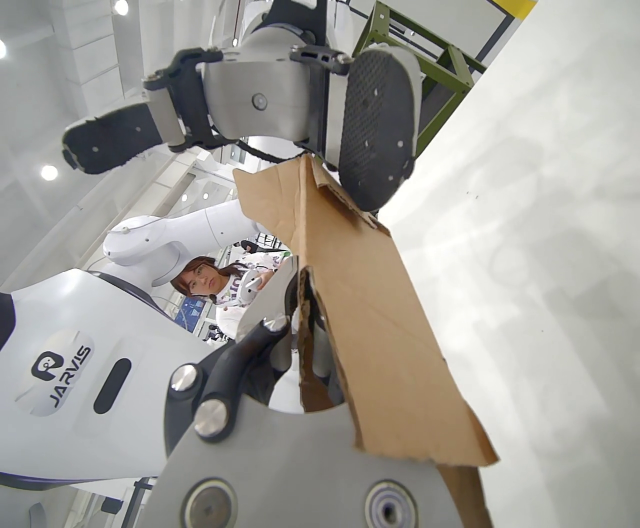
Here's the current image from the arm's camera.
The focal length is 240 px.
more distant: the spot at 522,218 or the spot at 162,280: the spot at 162,280
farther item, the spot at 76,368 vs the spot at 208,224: the spot at 208,224
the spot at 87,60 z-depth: 125.1 inches
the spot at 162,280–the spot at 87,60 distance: 199.8 inches
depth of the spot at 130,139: 4.1 inches
